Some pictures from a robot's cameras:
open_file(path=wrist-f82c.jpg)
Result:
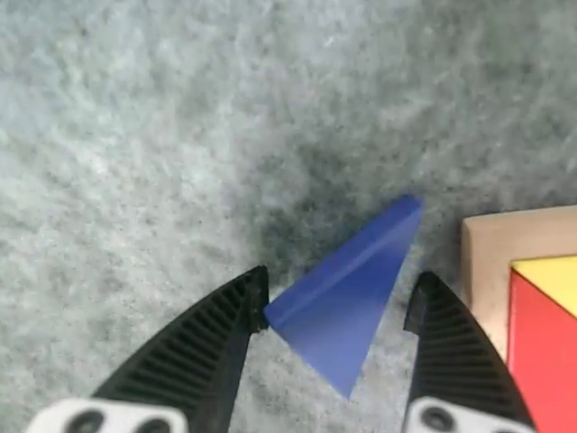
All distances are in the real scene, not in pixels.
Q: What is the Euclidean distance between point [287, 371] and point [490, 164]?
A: 9.3 cm.
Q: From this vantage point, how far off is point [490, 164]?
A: 10.6 cm.
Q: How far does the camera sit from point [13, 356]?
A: 15.8 cm.
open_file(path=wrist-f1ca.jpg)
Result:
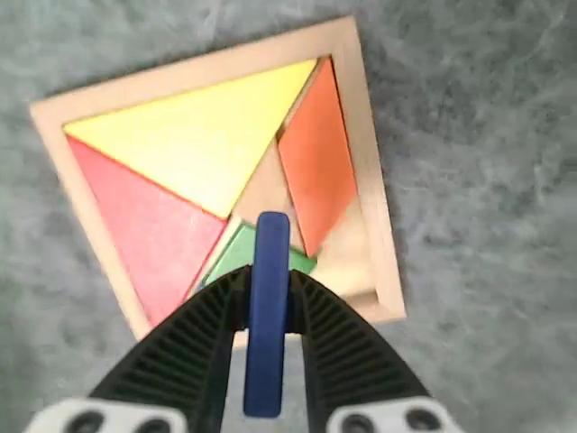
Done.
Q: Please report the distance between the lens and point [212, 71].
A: 14.8 cm.
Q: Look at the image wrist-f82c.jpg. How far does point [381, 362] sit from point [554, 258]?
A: 6.2 cm.
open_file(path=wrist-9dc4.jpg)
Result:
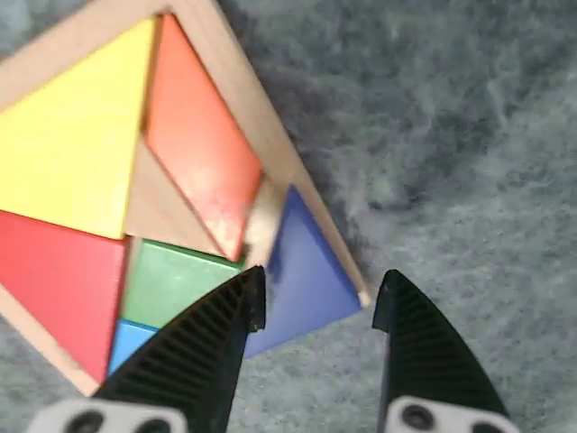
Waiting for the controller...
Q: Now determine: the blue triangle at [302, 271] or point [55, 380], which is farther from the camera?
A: Point [55, 380].
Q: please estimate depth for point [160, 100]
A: 11.8 cm.
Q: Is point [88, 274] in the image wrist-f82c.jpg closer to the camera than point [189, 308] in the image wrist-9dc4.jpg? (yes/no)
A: No.
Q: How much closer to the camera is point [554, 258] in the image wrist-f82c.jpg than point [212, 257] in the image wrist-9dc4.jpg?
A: 4.1 cm.
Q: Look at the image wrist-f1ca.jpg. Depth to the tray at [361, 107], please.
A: 15.0 cm.
